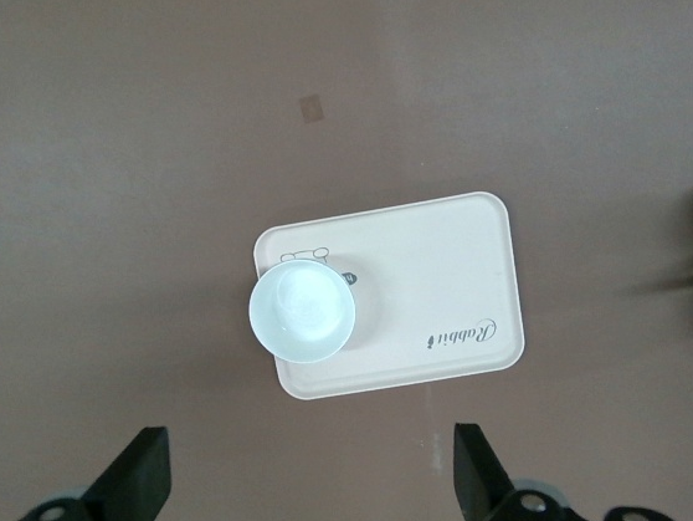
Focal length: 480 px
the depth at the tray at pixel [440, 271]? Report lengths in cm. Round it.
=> 58
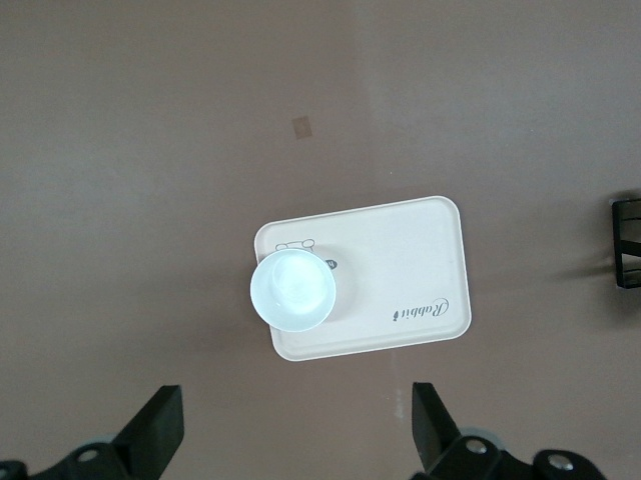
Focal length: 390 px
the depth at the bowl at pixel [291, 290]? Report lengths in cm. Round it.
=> 58
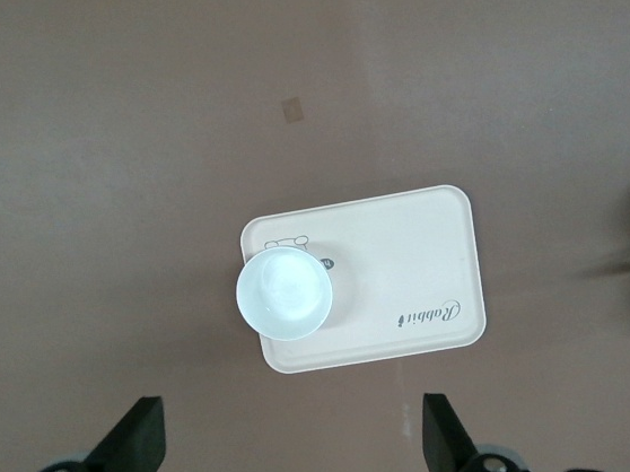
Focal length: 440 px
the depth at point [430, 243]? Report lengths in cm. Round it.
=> 58
